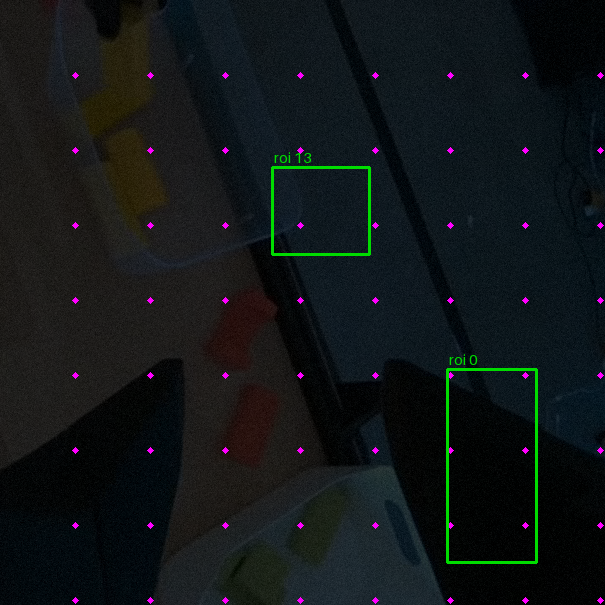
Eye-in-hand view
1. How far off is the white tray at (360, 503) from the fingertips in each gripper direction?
Right: 103 mm, down: 264 mm, forward: 272 mm.
